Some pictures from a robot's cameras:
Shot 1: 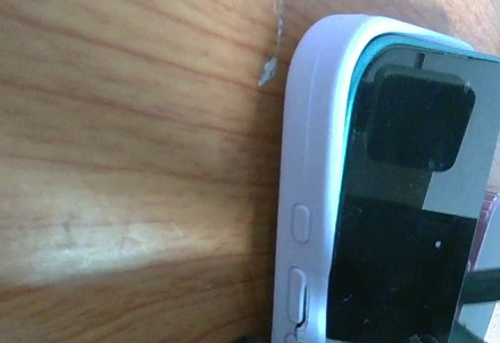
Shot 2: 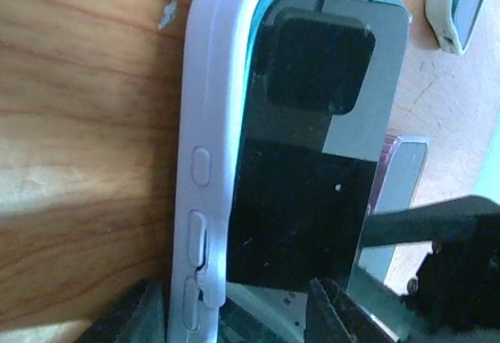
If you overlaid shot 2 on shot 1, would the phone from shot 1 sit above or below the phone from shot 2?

below

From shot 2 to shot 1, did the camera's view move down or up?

up

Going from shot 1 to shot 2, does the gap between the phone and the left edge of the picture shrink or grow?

shrink

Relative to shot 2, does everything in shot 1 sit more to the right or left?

right

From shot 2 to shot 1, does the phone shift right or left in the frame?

right

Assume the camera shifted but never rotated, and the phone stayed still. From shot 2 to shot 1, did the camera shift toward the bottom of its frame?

no

